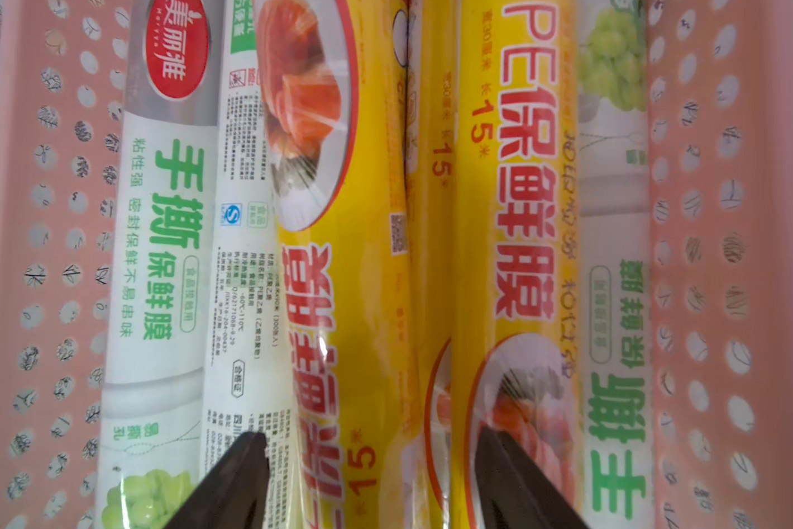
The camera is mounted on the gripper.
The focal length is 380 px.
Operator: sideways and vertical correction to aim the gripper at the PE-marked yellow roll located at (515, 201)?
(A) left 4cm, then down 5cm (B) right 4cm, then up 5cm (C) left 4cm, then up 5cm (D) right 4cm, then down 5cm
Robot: B
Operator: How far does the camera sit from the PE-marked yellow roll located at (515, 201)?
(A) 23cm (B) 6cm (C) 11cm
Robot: C
